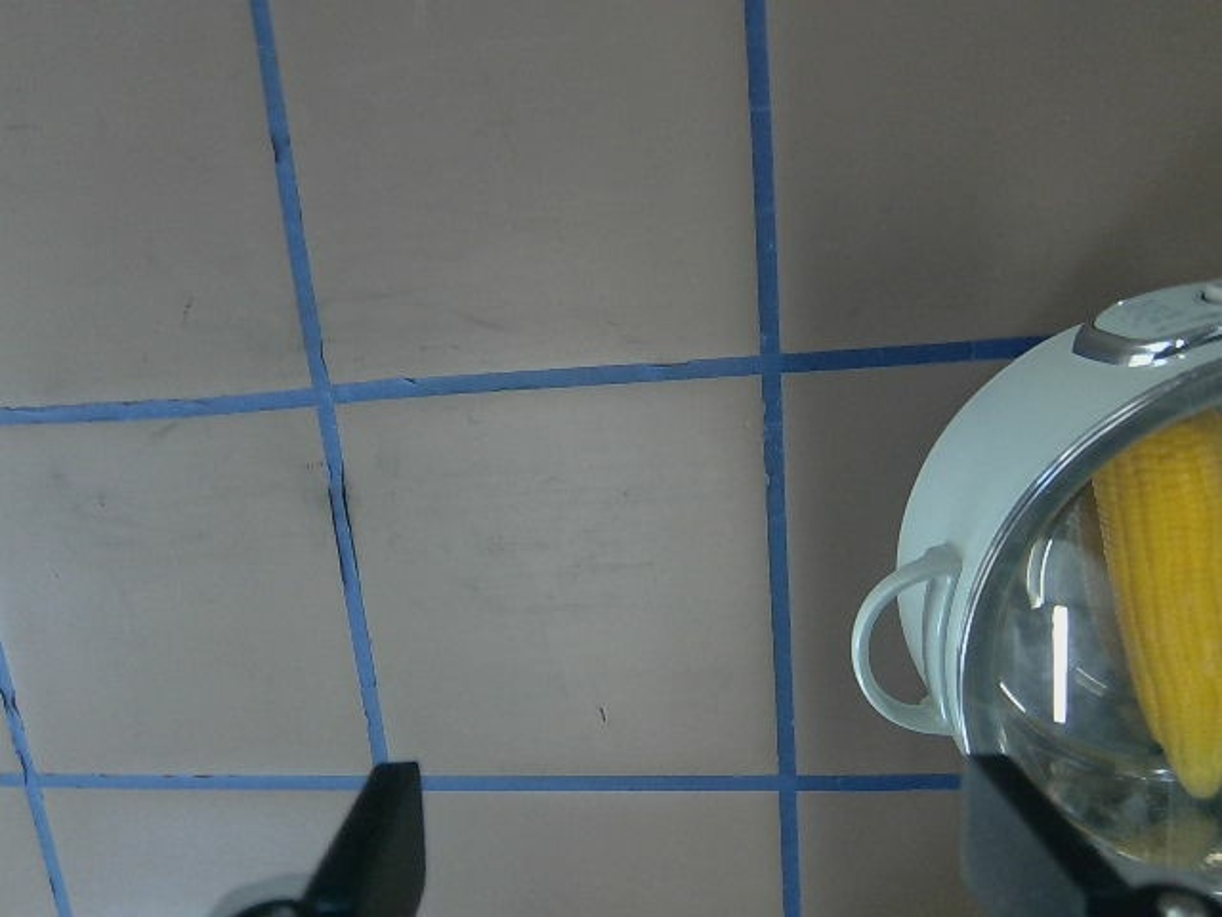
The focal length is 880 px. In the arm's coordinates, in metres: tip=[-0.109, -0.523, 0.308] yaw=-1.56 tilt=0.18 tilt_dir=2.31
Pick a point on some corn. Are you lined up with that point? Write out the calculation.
Corn: pixel (1159, 488)
Spot straight below the gripper: (720, 438)
Offset right in the image ≈ 0.174 m
Offset up in the image ≈ 0.001 m
Image right, in the arm's axes = (cos(yaw), sin(yaw)) = (cos(-1.56), sin(-1.56)) = (0.011, -1.000)
Image up, in the arm's axes = (-sin(yaw), cos(yaw)) = (1.000, 0.011)
Move = offset right × image right + offset up × image up = 0.174 × (0.011, -1.000) + 0.001 × (1.000, 0.011) = (0.003, -0.174) m
Target = tip + move = (-0.109, -0.523) + (0.003, -0.174) = (-0.106, -0.697) m
Length of the move = √(0.003² + (-0.174)²) = 0.174 m
Lined up (within 0.02 m)? 0.174 ≥ 0.02, so no
